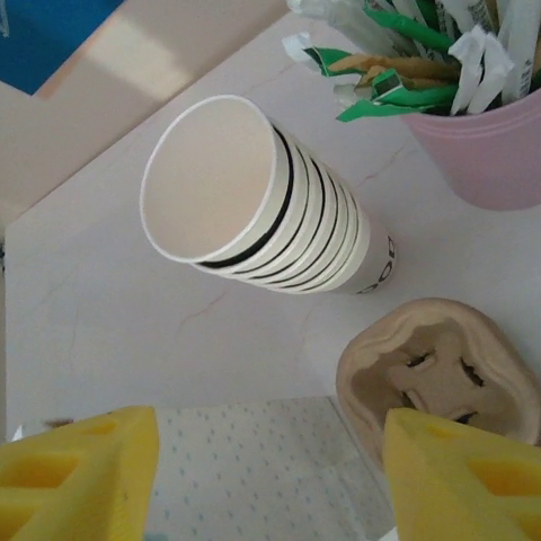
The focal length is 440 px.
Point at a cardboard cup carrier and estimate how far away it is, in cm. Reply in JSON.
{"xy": [436, 373], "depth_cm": 29.8}
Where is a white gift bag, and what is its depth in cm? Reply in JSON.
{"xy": [246, 462], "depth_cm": 26.0}
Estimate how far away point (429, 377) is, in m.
0.300
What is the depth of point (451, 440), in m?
0.076
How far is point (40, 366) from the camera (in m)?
0.661
